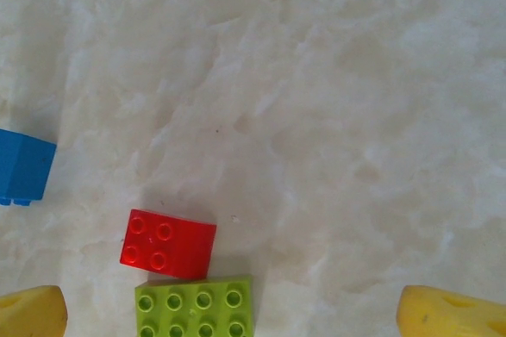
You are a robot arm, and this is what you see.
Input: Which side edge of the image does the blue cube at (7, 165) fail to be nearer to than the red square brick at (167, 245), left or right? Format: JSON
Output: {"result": "right"}
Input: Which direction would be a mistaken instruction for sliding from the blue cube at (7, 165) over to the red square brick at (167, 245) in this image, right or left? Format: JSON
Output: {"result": "left"}
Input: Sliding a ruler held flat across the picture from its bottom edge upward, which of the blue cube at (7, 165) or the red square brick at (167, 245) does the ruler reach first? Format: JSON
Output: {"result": "the red square brick"}
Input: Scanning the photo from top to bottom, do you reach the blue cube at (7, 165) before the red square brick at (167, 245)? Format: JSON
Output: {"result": "yes"}
